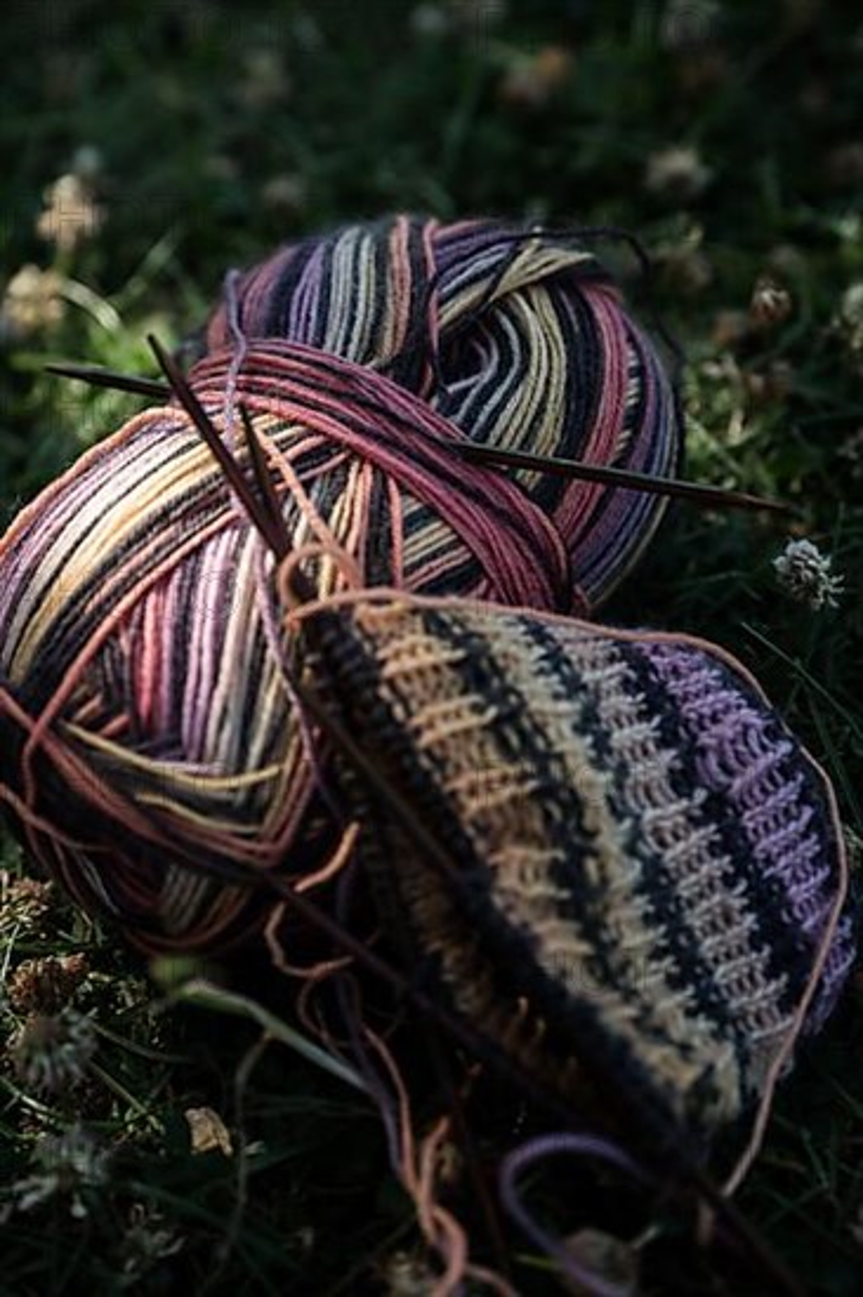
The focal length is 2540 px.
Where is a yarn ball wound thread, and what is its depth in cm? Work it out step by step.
Location: (491, 357)
Edge pixels: (302, 239), (675, 470)
Span in the image = √((675 − 302)² + (470 − 239)²) = 439 px
Real span ≈ 10.2 cm
Depth = focal length × real span ÷ span in the image = 2540 × 10.2 ÷ 439 = 59.0 cm
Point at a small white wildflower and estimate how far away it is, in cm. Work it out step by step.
Location: (69, 213)
Edge pixels: (60, 251), (78, 175)
Span in the image = √((78 − 60)² + (251 − 175)²) = 78 px
Real span ≈ 2.3 cm
Depth = focal length × real span ÷ span in the image = 2540 × 2.3 ÷ 78 = 74.9 cm
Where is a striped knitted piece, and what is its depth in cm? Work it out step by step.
Location: (593, 843)
Edge pixels: (366, 602), (776, 1050)
Span in the image = √((776 − 366)² + (1050 − 602)²) = 607 px
Real span ≈ 12.3 cm
Depth = focal length × real span ÷ span in the image = 2540 × 12.3 ÷ 607 = 51.5 cm
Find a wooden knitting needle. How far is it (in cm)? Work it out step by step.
Location: (498, 456)
Edge pixels: (53, 371), (788, 512)
Span in the image = √((788 − 53)² + (512 − 371)²) = 748 px
Real span ≈ 16.9 cm
Depth = focal length × real span ÷ span in the image = 2540 × 16.9 ÷ 748 = 57.4 cm
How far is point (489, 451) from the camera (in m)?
0.561
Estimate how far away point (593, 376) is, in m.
0.589
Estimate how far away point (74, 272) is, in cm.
78.1
